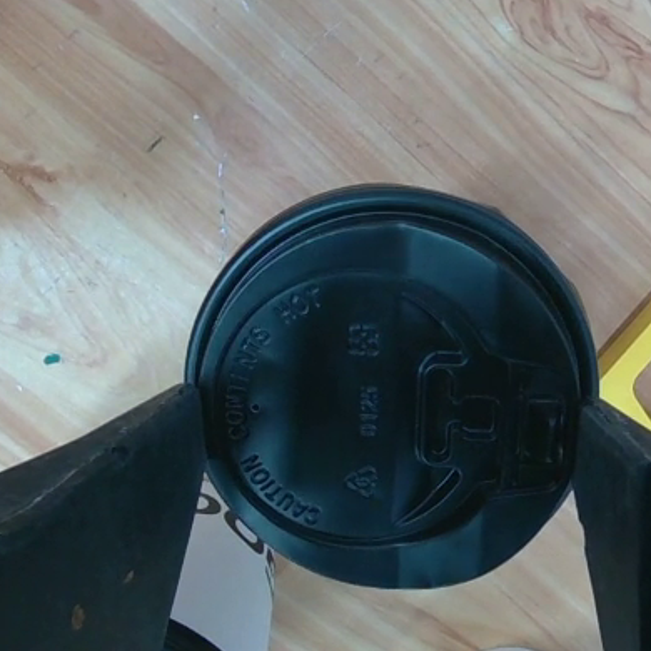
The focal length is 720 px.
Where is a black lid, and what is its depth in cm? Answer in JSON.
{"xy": [394, 373], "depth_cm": 14.2}
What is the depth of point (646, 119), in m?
0.252
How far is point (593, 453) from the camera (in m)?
0.129
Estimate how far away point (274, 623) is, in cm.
28.6
